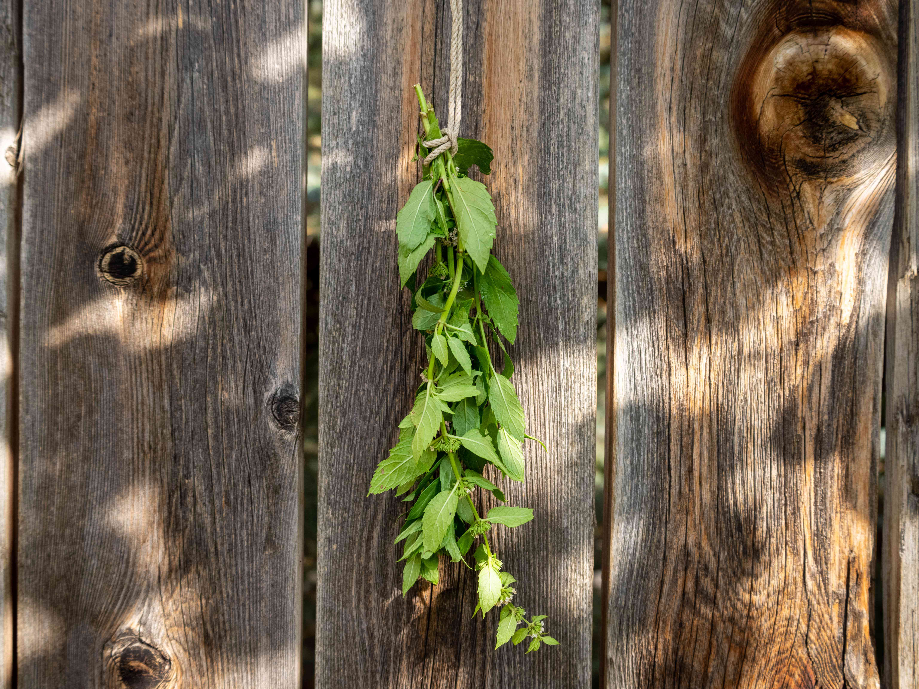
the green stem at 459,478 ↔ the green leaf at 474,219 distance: 0.133 m
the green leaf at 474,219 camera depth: 0.321 m
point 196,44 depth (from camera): 0.375 m
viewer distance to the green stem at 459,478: 0.335 m
